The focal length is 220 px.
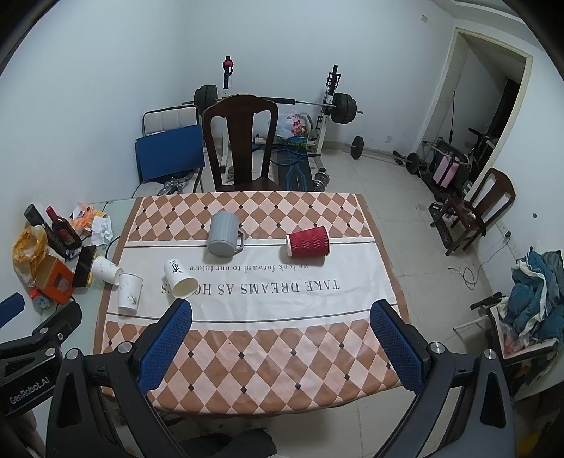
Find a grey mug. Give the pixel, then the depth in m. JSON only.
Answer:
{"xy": [224, 234], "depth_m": 0.550}

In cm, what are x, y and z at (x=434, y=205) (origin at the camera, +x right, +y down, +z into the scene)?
(179.7, -38.6, 204.4)

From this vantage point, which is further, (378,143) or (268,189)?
(378,143)

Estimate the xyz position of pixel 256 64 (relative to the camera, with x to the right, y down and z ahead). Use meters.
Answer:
(-0.236, -1.738, 1.632)

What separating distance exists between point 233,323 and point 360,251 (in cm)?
43.4

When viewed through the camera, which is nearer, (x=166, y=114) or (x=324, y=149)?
(x=166, y=114)

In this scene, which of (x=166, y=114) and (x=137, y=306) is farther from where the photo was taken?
(x=166, y=114)

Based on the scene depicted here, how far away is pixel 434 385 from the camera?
4.8 cm

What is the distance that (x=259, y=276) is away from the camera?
56.9 cm

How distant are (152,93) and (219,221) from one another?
54.22 inches

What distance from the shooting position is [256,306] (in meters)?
0.52

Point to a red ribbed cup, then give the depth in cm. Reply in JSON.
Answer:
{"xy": [308, 242], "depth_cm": 56.9}

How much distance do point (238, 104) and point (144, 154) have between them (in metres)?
0.68

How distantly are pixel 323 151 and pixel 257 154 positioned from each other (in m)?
0.84

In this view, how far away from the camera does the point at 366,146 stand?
2.54 meters

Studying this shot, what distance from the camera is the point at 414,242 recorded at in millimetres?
1688

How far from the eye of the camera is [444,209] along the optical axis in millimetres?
1736

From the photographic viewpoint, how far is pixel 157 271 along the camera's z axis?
538mm

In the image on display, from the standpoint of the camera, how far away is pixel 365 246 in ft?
2.18

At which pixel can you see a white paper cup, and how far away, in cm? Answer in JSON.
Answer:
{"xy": [180, 280], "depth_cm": 45.9}
